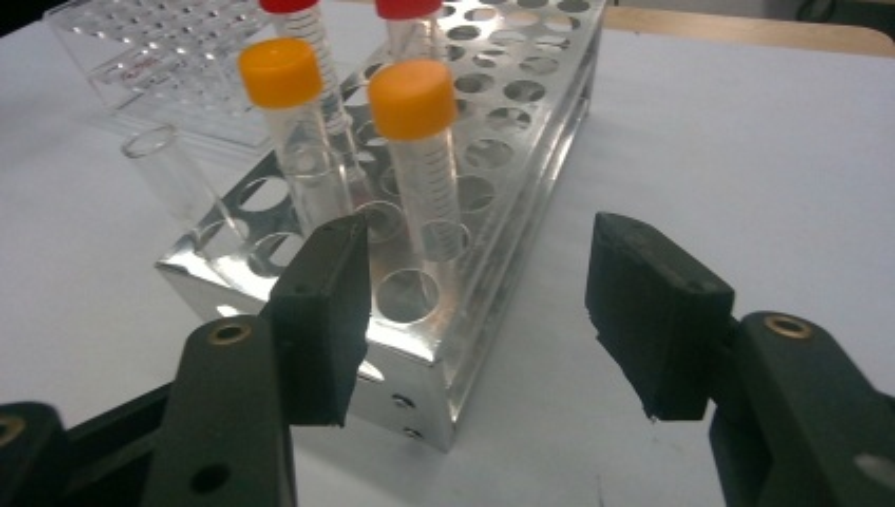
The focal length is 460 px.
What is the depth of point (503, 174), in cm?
16.8
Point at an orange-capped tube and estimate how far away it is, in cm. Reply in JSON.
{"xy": [412, 87], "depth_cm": 10.7}
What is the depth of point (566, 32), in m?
0.234
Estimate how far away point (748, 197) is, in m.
0.255
